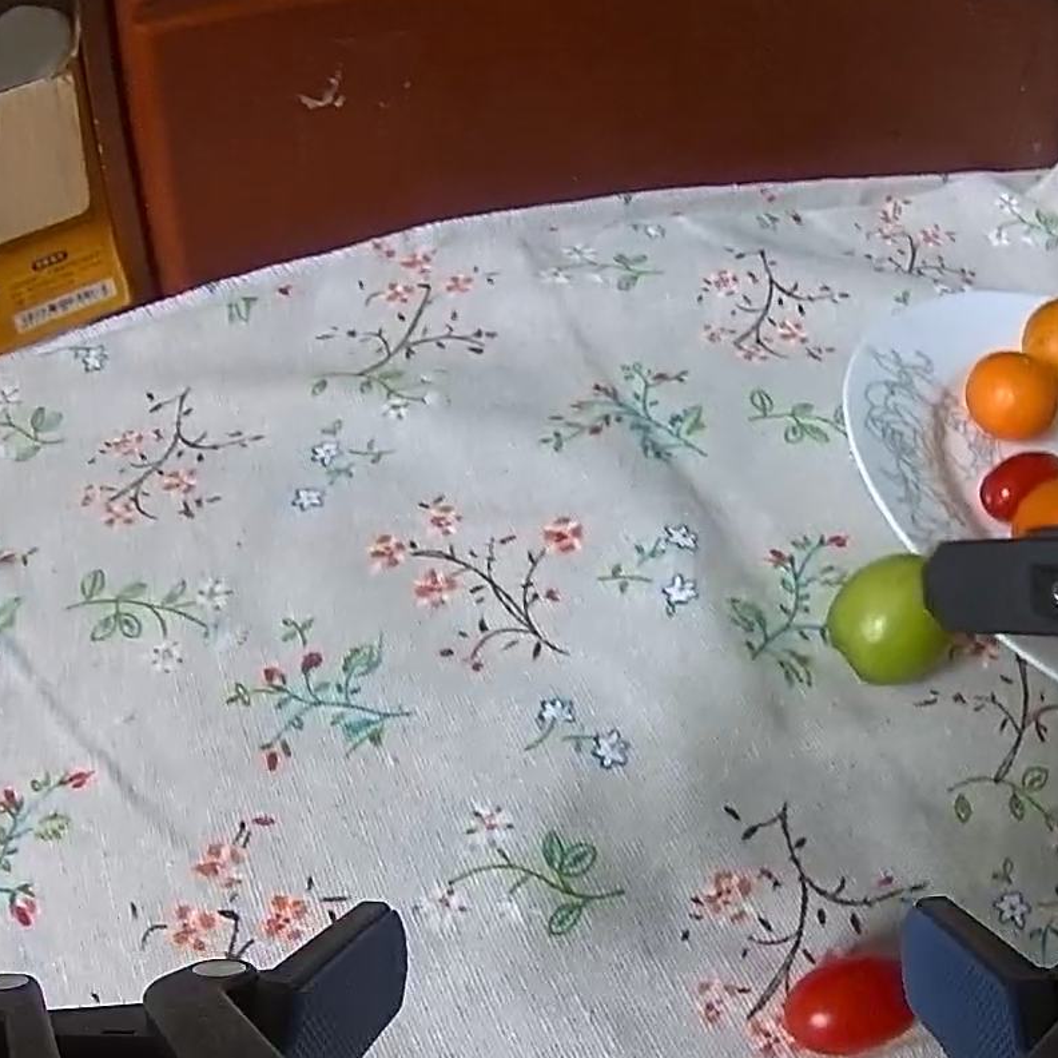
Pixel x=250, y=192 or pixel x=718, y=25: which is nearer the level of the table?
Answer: pixel x=250, y=192
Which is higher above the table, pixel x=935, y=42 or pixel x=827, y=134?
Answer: pixel x=935, y=42
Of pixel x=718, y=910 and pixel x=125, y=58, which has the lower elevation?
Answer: pixel x=718, y=910
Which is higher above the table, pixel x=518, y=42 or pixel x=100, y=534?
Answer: pixel x=518, y=42
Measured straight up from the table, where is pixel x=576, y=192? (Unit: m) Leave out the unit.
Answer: 0.015
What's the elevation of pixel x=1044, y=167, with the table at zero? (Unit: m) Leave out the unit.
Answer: 0.018
